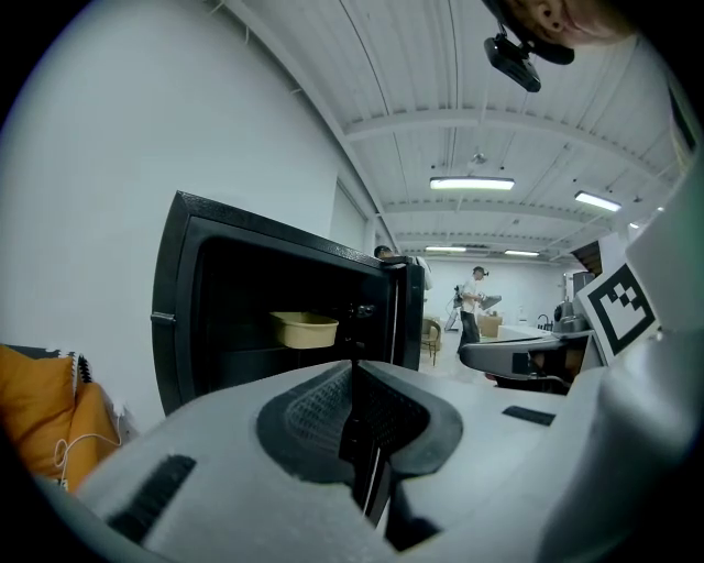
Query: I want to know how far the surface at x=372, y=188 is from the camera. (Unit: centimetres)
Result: 257.2 cm.
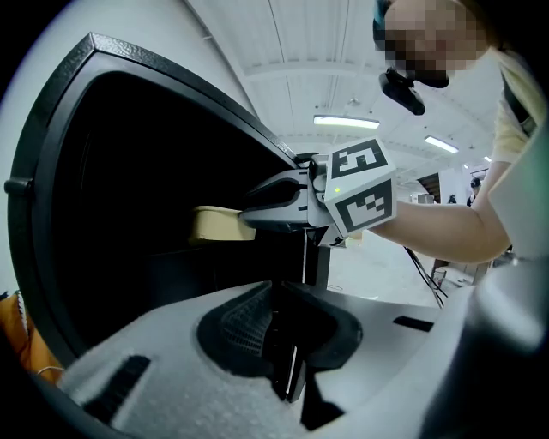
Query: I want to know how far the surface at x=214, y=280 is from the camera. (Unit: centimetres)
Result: 40.6 cm.
